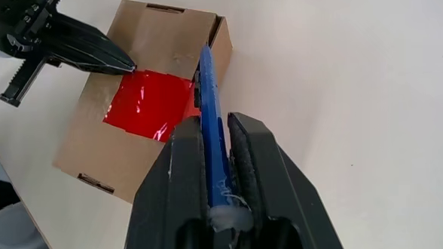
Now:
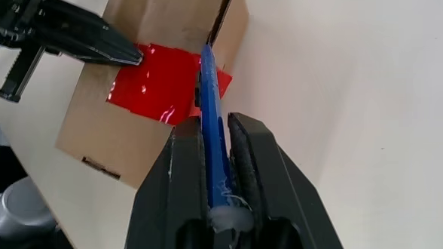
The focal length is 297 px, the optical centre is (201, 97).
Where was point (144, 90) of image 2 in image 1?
[138, 110]
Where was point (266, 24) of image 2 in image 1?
[248, 55]
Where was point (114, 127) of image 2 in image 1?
[110, 144]
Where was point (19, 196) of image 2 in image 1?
[7, 223]
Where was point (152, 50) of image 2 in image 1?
[146, 75]
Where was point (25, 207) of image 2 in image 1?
[11, 235]
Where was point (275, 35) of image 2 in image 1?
[257, 65]
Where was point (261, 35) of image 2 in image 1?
[245, 65]
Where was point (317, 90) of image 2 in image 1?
[294, 114]
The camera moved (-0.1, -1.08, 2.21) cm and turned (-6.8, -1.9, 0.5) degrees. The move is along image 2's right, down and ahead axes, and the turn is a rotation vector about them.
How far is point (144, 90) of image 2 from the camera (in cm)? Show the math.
Match in image 1: (138, 110)
Lens distortion: small
Without the rotation = (138, 110) rotated by (6.8, 1.9, -0.5) degrees = (148, 75)
Shift in y = 75 - 90 = -15 px
Pixels from centre = 75 - 97 = -22 px
Depth = (focal length * move down - pixels from centre * move ahead) / shift = (297 * (-1.08) - (-22) * 2.21) / (-15) = (-320.76 - (-48.62)) / (-15) = -272.14 / (-15) = 18.1 cm
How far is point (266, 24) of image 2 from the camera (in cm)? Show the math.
Match in image 1: (248, 55)
Lens distortion: small
Without the rotation = (248, 55) rotated by (6.8, 1.9, -0.5) degrees = (259, 17)
Shift in x = 259 - 266 = -7 px, too small to triangulate
Depth by eye ≈ 24.1 cm
